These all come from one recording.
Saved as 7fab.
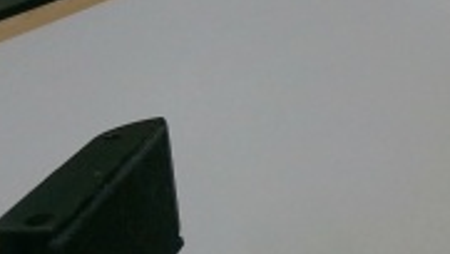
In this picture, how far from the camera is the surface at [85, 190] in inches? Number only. 3.3
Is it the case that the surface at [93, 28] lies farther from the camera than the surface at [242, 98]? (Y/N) Y
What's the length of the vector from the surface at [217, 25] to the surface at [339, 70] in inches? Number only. 4.8
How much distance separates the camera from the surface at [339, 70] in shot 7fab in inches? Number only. 13.3
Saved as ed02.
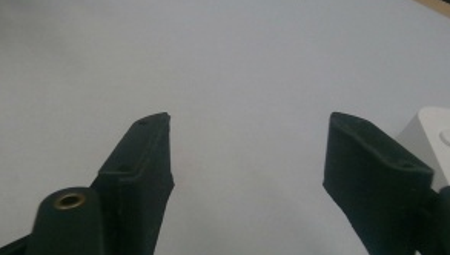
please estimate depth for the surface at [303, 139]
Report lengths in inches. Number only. 9.4
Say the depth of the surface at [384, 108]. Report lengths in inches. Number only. 10.7
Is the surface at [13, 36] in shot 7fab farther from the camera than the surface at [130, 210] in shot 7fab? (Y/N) Y
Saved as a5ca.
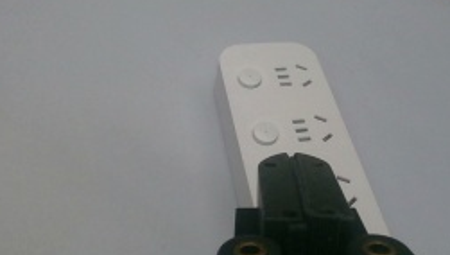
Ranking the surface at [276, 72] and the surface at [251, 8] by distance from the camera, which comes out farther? surface at [251, 8]
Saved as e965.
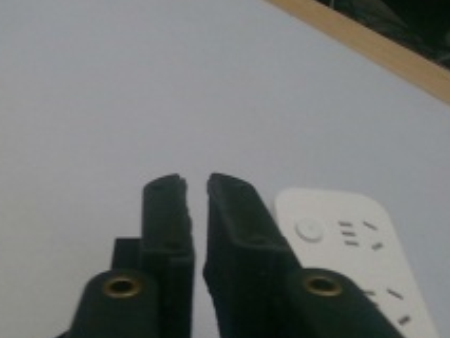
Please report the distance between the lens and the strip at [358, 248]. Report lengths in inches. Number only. 9.8
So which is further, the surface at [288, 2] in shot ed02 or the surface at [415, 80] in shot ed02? surface at [288, 2] in shot ed02
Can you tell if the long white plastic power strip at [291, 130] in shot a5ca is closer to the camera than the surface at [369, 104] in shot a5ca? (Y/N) Y
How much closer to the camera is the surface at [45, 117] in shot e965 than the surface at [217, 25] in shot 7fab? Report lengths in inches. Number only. 4.7
